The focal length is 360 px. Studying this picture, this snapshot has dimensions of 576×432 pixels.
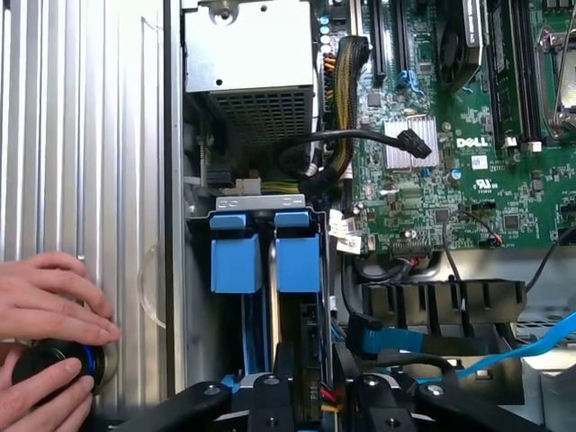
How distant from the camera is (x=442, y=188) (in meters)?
0.305

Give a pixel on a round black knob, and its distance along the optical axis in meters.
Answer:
(37, 358), 0.281 meters

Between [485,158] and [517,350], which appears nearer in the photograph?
[517,350]

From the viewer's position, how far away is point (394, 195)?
305 millimetres

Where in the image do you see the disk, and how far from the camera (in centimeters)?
(297,260), 17.1 centimeters

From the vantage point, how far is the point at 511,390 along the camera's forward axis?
213mm

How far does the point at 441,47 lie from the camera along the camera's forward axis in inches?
11.34

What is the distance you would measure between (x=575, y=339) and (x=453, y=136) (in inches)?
6.96

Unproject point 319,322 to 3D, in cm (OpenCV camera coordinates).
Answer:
(1.6, 5.0, 17.3)

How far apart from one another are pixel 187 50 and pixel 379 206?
199mm

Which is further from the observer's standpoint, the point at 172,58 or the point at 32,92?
the point at 32,92

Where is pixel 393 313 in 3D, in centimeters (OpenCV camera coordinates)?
(6.8, 6.0, 22.7)

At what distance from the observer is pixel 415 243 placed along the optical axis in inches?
11.86

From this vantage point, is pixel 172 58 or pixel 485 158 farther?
pixel 485 158

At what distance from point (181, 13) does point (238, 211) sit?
103 millimetres

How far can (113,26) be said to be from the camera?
0.360 meters

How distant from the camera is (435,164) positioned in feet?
0.970

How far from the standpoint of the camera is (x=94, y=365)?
0.303 metres

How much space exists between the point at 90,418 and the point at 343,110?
1.138 feet
